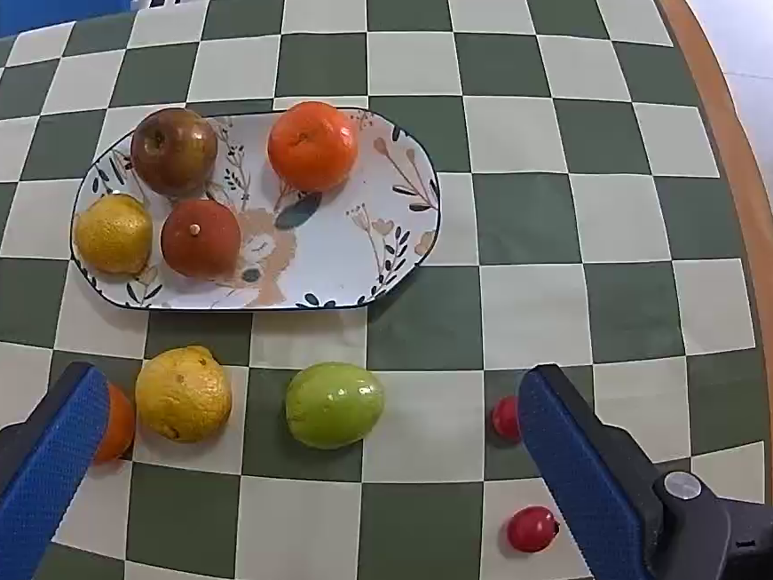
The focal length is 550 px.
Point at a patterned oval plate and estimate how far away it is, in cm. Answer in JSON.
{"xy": [367, 236], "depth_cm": 37.7}
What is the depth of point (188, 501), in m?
0.319
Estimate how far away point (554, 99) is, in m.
0.418
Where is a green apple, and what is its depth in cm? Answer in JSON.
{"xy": [334, 404], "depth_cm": 29.4}
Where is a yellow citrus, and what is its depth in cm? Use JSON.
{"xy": [183, 394], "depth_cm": 29.5}
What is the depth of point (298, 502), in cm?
31.2
